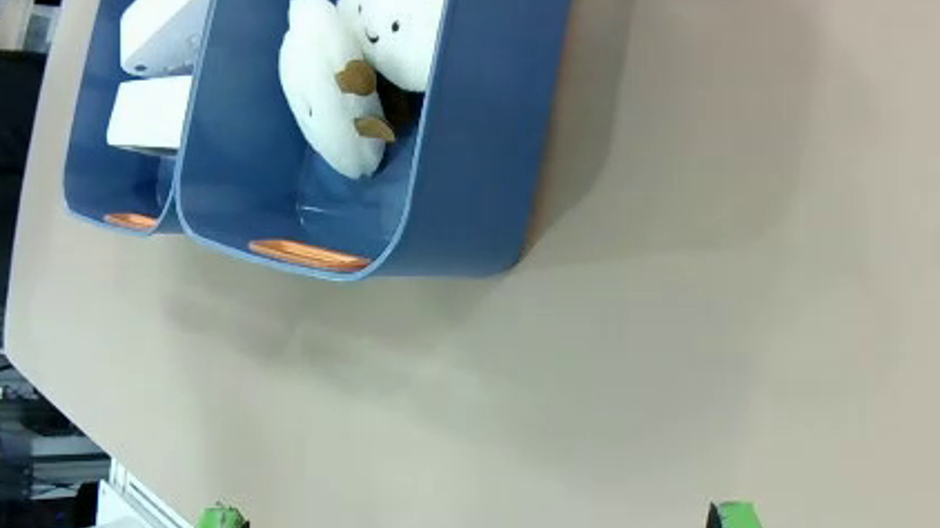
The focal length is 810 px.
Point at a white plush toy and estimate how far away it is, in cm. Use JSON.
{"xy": [326, 76], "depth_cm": 40.7}
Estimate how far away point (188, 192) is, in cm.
44.9
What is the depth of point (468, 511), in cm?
41.8
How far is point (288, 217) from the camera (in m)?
0.50
